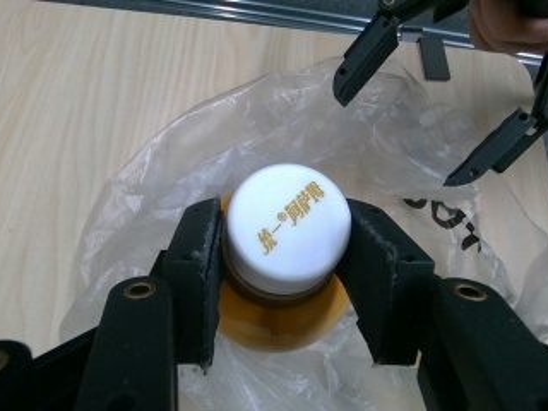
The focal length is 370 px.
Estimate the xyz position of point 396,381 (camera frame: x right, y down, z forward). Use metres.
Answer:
(0.073, 0.106, 0.228)

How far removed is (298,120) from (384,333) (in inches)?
8.15

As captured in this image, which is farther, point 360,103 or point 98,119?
point 98,119

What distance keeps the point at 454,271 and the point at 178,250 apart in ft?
0.759

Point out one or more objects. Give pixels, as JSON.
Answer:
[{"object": "white cap", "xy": [288, 221]}]

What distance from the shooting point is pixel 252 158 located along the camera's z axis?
24.8 cm

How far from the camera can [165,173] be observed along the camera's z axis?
22.7 centimetres

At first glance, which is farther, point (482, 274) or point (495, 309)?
point (482, 274)

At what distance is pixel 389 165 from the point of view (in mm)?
248

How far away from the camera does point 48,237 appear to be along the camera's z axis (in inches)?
9.58

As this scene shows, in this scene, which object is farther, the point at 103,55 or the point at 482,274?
the point at 103,55

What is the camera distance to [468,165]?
6.44 inches

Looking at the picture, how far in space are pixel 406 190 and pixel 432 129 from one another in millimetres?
54

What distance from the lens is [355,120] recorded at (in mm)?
257

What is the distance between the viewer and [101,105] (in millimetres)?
284

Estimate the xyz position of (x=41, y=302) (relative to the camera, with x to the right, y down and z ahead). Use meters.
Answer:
(-0.149, 0.062, 0.228)

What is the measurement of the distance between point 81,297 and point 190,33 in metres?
0.232

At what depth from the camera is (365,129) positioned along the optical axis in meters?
0.254
